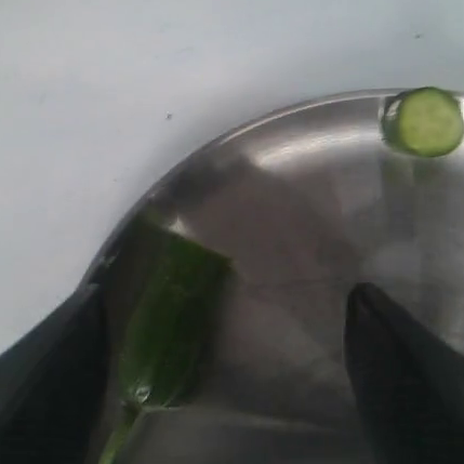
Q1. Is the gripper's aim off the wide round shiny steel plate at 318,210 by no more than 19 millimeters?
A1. No.

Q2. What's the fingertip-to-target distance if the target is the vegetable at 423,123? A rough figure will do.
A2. 128 millimeters.

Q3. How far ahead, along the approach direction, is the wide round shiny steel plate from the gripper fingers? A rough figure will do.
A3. 101 millimeters.

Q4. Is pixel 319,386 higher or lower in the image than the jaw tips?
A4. Lower.

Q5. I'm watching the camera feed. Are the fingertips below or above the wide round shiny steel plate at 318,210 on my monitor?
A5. Below.

